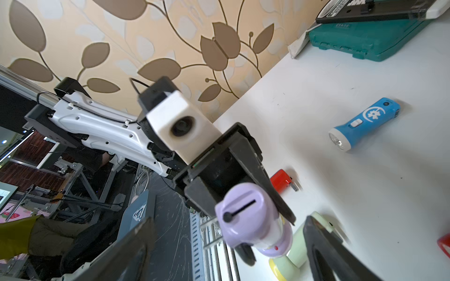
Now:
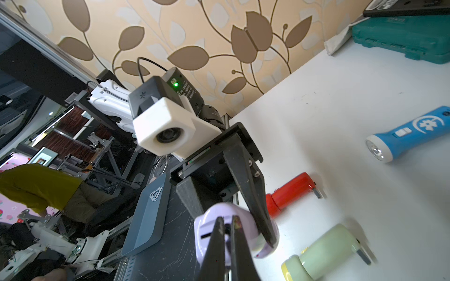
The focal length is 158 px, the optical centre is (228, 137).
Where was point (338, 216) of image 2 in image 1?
[313, 205]
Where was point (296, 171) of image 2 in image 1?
[274, 170]
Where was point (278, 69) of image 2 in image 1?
[249, 73]
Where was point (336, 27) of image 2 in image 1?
[296, 33]
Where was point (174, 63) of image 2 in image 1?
[145, 77]
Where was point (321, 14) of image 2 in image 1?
[282, 21]
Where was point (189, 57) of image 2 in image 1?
[161, 69]
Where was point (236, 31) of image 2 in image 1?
[204, 41]
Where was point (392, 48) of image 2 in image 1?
[342, 50]
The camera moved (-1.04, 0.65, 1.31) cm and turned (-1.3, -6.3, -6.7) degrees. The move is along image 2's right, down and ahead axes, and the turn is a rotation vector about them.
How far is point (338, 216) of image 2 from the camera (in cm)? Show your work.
Match in image 1: (313, 205)
Lens distortion: small, but non-square pixels can throw off triangulation
Depth ≈ 27.6 cm
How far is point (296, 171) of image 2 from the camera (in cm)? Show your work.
Match in image 1: (274, 170)
Lens distortion: small
Without the rotation = (274, 170) rotated by (1.3, 6.3, 6.7) degrees = (289, 174)
Disparity in x = 289 - 296 = -7 px, too small to triangulate
Depth ≈ 37.0 cm
